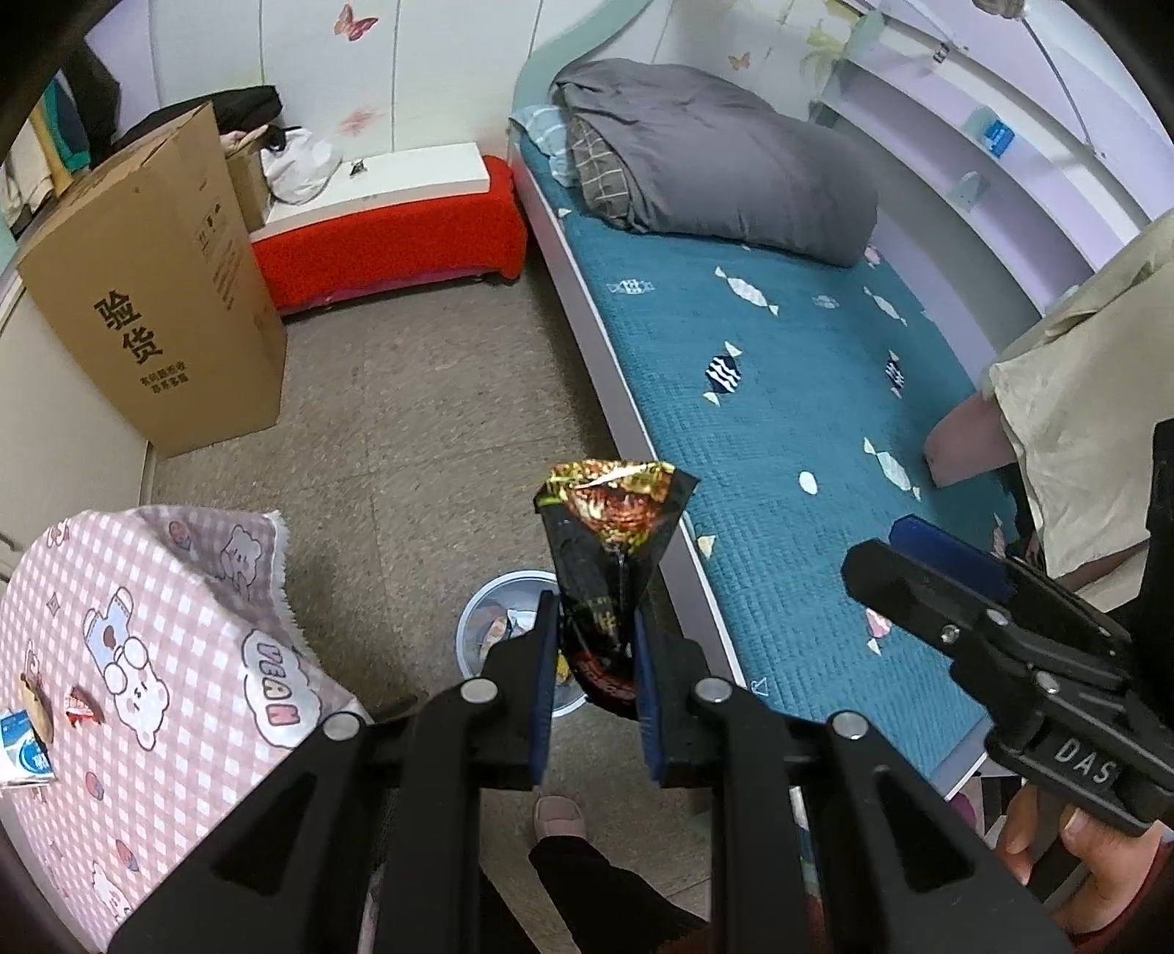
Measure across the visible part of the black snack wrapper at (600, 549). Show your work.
True span ≈ 5.7 cm
Endpoints: (570, 665), (623, 461)
Apparent span = √((623 − 570)² + (665 − 461)²) = 211 px
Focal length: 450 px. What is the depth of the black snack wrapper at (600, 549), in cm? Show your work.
Distance = focal length × true span / apparent span = 450 × 5.7 / 211 = 12.2 cm
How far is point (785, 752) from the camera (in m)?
0.063
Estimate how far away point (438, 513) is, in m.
1.018
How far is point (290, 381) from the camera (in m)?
1.076
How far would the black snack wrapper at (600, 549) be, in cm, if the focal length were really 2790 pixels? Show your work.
Distance = focal length × true span / apparent span = 2790 × 5.7 / 211 = 75.4 cm
